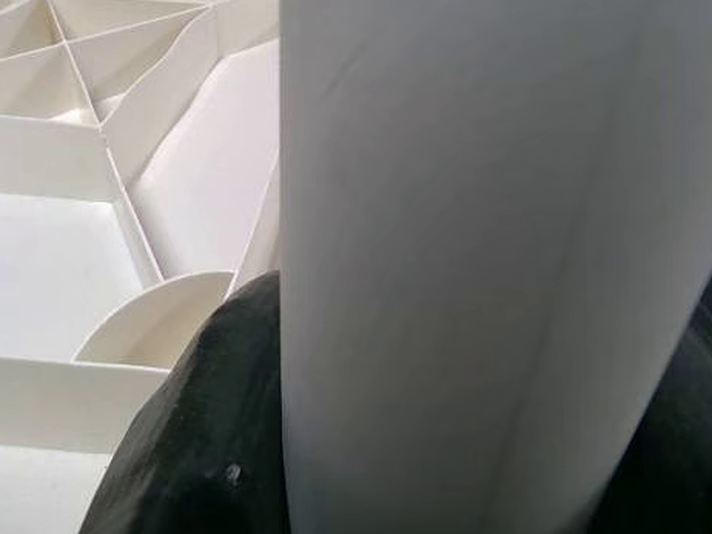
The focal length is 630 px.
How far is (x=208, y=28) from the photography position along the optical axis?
0.32 meters

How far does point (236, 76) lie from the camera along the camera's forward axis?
12.40 inches

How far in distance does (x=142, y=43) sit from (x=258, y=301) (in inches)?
10.52

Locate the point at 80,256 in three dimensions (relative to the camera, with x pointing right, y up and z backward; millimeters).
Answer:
(-86, 3, -196)

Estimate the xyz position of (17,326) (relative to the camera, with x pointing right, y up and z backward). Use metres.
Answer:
(-0.089, -0.015, -0.166)

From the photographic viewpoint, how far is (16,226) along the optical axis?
8.14 inches

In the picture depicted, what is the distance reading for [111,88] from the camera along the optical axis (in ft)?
0.93

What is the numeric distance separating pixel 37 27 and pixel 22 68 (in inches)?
2.71

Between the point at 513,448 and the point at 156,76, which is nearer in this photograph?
the point at 513,448

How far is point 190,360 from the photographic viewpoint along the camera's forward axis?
6.7cm

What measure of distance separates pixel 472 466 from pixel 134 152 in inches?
8.74

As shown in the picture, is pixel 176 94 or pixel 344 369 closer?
pixel 344 369

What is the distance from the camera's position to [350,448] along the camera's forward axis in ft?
0.19

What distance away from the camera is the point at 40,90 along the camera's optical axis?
0.26 m

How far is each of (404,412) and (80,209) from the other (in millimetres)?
192

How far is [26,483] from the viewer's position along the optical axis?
5.08 inches

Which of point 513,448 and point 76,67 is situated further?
point 76,67

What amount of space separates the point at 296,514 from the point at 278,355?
0.02 m

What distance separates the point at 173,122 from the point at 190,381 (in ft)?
0.77

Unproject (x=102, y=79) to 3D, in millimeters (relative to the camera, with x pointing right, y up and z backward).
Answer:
(-115, 85, -280)

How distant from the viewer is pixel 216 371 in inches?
2.48
